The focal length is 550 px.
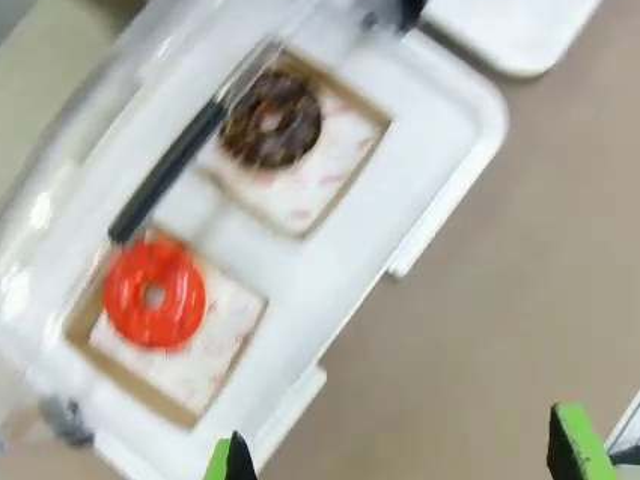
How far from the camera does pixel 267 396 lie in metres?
0.450

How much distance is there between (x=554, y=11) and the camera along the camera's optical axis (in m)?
0.479

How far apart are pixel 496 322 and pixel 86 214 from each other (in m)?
0.342

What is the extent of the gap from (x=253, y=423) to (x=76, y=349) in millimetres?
167

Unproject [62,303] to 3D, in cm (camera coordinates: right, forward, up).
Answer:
(-14.5, 28.3, -3.4)

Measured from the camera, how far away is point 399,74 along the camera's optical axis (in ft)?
1.572

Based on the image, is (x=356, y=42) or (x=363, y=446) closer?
(x=363, y=446)

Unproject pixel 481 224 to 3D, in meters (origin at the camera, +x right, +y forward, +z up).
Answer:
(0.142, 0.469, 0.014)

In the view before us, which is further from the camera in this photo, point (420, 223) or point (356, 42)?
point (356, 42)

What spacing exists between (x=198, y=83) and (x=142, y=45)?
0.064 m

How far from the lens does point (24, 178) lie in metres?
0.319

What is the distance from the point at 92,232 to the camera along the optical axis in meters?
0.287

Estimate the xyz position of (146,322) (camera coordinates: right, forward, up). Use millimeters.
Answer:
(-143, 430, -66)

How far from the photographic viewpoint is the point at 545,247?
463mm

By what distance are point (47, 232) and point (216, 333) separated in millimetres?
187

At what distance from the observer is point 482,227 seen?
468 millimetres

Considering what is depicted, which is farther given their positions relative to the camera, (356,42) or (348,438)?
(356,42)

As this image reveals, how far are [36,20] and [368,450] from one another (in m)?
0.569

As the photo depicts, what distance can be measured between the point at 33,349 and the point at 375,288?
282mm

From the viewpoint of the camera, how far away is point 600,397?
1.451 ft

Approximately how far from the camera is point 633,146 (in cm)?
47.2
